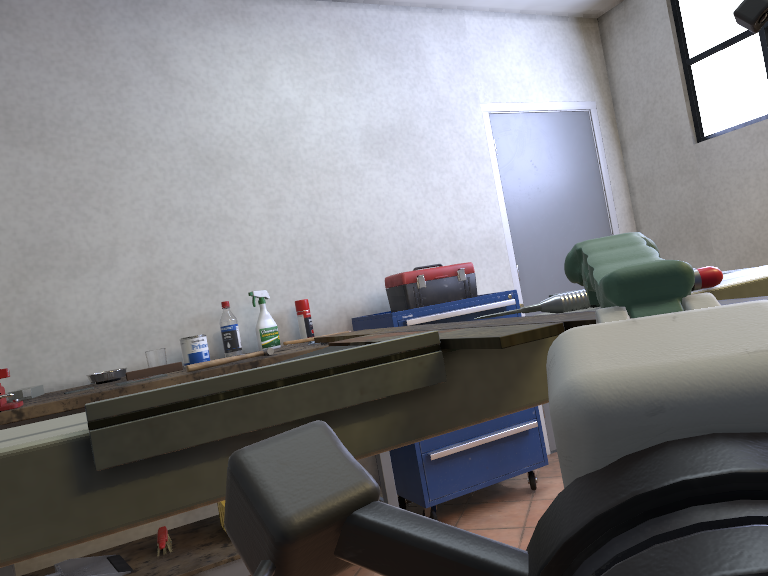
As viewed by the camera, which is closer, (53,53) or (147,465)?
(147,465)

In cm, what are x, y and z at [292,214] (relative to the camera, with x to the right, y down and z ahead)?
(-44.3, -35.6, 291.5)

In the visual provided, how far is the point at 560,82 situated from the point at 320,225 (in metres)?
1.875

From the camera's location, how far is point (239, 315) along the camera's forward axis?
9.057ft

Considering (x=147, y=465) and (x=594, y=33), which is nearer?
(x=147, y=465)

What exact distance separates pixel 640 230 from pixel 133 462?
4.071 metres

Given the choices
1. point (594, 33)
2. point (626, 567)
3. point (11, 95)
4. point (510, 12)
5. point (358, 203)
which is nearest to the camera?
point (626, 567)

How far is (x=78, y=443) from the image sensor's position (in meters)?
0.207

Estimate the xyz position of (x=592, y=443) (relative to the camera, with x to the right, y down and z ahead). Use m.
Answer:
(0.034, 0.025, 0.097)

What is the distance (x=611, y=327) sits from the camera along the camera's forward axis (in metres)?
0.116

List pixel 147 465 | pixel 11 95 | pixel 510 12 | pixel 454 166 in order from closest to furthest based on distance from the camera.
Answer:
pixel 147 465
pixel 11 95
pixel 454 166
pixel 510 12

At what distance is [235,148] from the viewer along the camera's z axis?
9.274 ft

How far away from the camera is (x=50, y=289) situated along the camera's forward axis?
244.7 centimetres

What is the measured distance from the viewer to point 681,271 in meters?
0.128

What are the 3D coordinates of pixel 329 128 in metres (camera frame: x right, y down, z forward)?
(-0.276, -0.806, 3.042)

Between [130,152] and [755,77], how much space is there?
3.148 meters

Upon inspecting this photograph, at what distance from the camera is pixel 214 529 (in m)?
2.402

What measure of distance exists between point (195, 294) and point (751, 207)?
2889 mm

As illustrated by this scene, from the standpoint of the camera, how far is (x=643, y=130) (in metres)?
3.738

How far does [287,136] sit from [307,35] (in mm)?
550

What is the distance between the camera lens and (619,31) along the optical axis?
3.787 metres

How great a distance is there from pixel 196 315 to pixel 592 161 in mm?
2604

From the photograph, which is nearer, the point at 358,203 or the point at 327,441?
the point at 327,441
